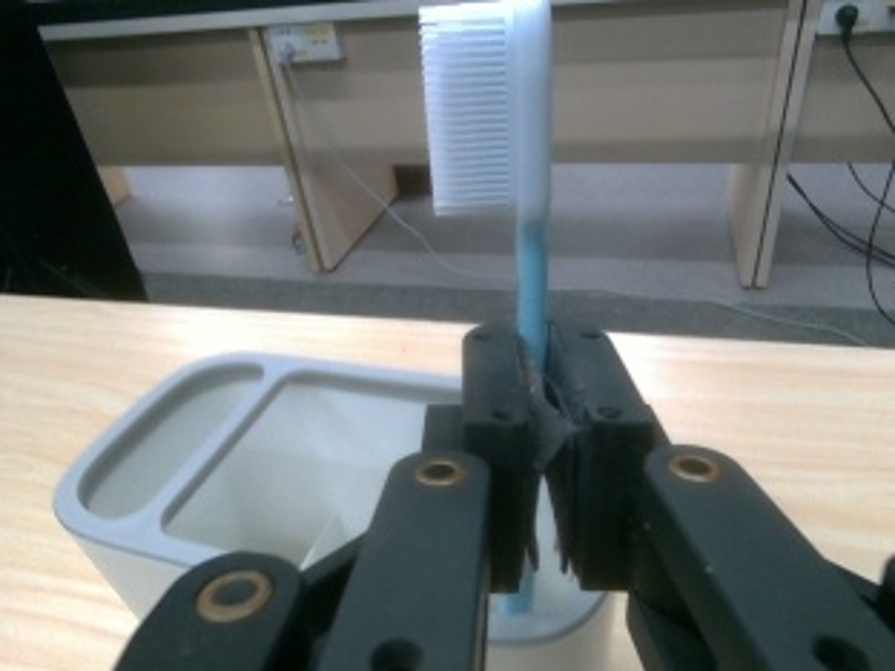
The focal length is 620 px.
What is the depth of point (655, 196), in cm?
208.3
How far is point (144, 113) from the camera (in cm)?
168.8
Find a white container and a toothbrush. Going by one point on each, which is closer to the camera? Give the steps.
White container: at (242, 463), depth: about 18.9 cm
Toothbrush: at (489, 70), depth: about 9.0 cm
Comparison: 9.0 < 18.9
Answer: toothbrush
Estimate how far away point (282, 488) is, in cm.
21.6
